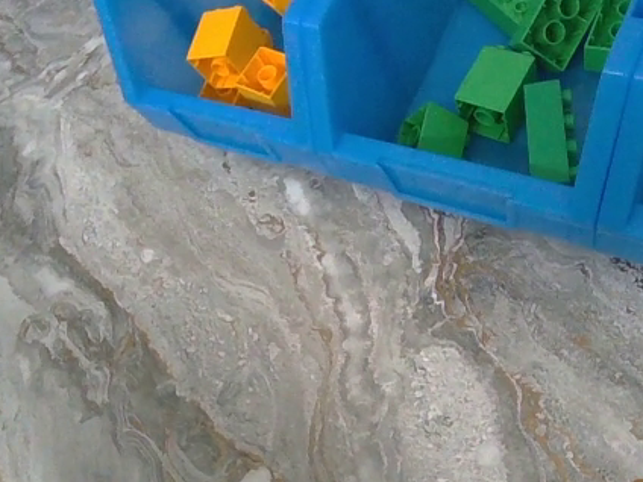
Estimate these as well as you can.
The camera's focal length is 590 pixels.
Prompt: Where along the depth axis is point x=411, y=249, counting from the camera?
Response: Roughly 34.5 centimeters from the viewpoint.

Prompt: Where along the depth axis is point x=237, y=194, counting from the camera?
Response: Roughly 41.2 centimeters from the viewpoint.

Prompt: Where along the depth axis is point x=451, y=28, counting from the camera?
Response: Roughly 39.6 centimeters from the viewpoint.

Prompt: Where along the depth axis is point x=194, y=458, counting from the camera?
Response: Roughly 34.2 centimeters from the viewpoint.

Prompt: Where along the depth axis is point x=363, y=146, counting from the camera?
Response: Roughly 31.8 centimeters from the viewpoint.

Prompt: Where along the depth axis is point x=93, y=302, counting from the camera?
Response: Roughly 42.1 centimeters from the viewpoint.

